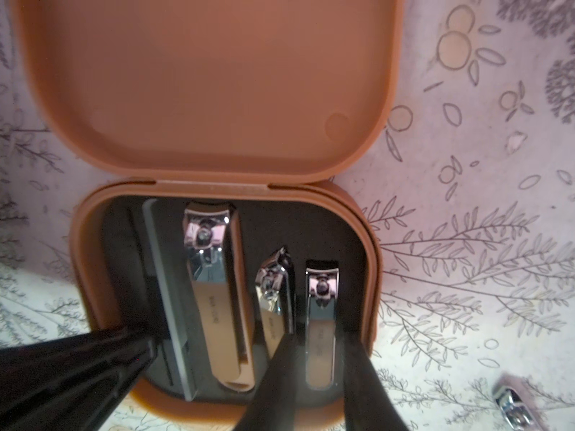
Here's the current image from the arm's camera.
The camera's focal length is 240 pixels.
Approach-axis distance from fingertips to the grey nail file @ (164, 269), please.

0.010 m

How far must you still advance to be level with the small nail clipper @ (322, 295)?

0.005 m

Relative to the claw's center line in the wrist camera, how far up or down is the open brown case @ (371, 262)?

up by 0.039 m

Where does the open brown case @ (371, 262) sit, left or right, with respect to the gripper?

right

To line the hand up with the grey nail file @ (164, 269), how far left or right, and how far up or down?

left by 0.059 m / up by 0.029 m

up or down in the picture so the gripper points at the small nail clipper @ (322, 295)

up

